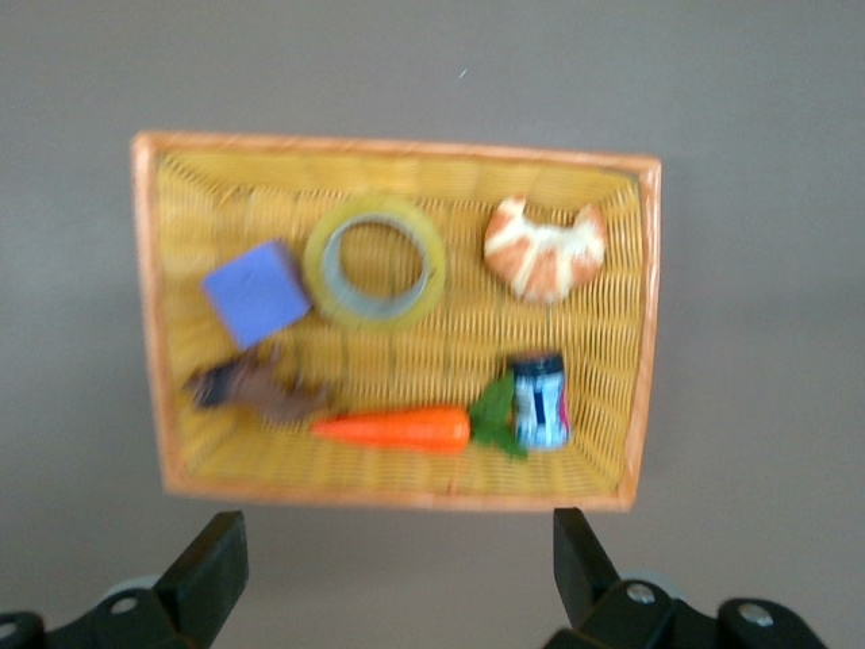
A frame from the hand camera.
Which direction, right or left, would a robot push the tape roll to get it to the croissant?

right

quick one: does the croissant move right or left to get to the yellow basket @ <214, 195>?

left

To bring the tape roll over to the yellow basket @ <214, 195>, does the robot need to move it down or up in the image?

up

